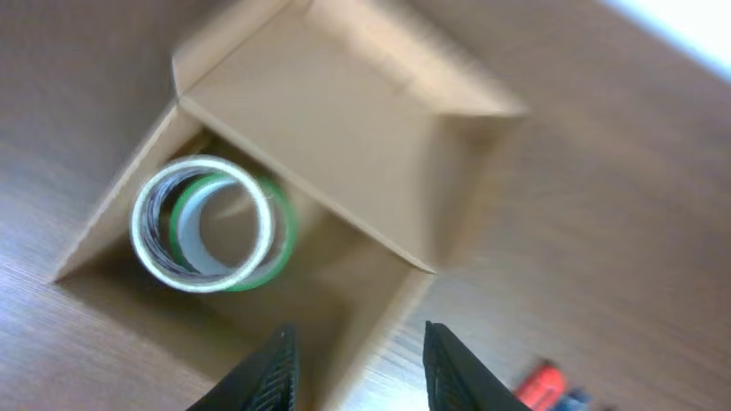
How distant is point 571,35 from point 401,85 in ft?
0.668

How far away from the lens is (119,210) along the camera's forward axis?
0.241 metres

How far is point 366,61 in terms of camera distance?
0.932 ft

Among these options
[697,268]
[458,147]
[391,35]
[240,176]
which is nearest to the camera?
[240,176]

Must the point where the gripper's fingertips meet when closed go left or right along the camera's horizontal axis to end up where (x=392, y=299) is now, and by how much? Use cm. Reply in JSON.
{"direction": "right", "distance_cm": 2.2}

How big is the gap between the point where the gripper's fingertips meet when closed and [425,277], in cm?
16.1

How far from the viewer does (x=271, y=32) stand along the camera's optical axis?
0.842 ft

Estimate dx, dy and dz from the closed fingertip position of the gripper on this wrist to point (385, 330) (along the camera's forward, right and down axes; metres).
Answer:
(0.159, 0.016, 0.052)

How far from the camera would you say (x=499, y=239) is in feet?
1.169

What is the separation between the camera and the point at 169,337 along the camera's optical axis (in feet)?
0.829

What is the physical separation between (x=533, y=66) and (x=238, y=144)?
292mm

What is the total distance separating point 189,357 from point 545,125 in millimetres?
364

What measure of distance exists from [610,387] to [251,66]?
448 mm

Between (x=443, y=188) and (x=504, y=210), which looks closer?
(x=443, y=188)

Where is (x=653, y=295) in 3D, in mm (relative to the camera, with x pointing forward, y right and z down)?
(380, 302, 94)

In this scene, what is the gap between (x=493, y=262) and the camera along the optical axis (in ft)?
1.168

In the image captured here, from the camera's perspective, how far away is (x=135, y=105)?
1.022 feet

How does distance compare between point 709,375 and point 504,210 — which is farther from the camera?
point 709,375

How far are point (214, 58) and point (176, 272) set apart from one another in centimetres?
14.5

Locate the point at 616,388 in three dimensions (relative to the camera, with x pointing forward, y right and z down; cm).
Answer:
(37.5, 26.0, 18.9)

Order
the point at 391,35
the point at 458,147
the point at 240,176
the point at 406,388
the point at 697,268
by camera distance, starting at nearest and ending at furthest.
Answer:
the point at 240,176 → the point at 391,35 → the point at 458,147 → the point at 406,388 → the point at 697,268

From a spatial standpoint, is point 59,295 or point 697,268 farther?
point 697,268

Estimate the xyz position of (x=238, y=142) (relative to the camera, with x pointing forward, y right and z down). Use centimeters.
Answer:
(22.8, -7.6, -3.8)

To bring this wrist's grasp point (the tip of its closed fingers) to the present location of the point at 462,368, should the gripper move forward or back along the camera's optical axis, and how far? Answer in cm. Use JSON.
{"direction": "back", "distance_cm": 2.7}

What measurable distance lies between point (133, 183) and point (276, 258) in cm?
10.5

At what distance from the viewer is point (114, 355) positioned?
31.2cm

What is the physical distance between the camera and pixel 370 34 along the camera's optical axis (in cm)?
27.6
